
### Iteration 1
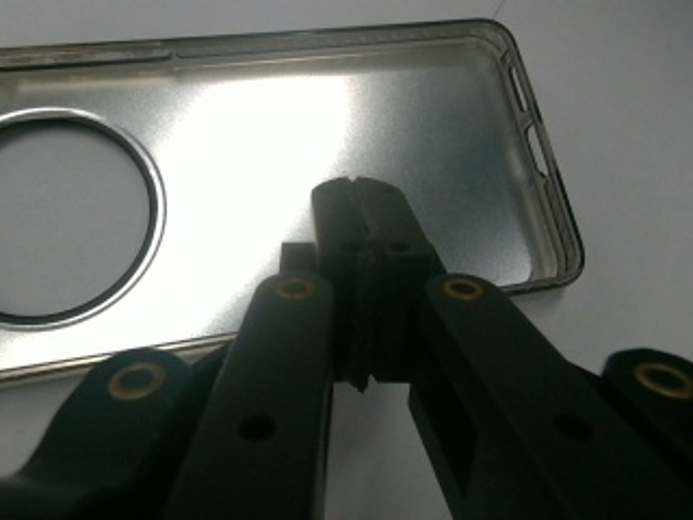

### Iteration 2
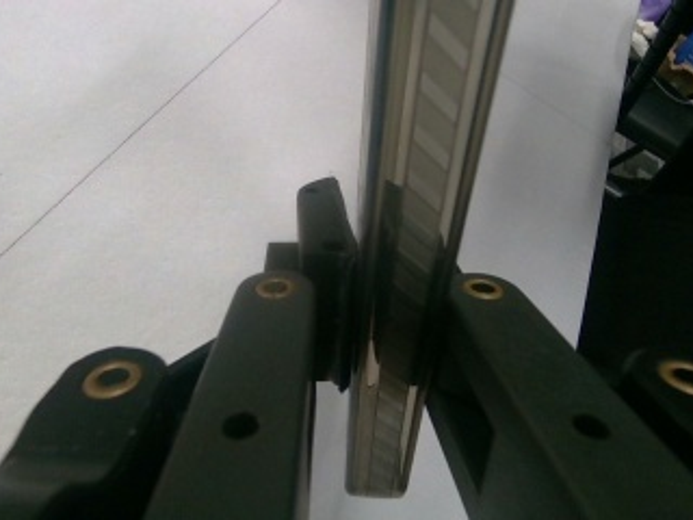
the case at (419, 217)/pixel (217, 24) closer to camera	the case at (419, 217)
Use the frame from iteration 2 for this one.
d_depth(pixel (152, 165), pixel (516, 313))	9.6 cm
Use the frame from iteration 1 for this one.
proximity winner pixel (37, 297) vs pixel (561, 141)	pixel (37, 297)
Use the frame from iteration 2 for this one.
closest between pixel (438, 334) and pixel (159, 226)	pixel (438, 334)
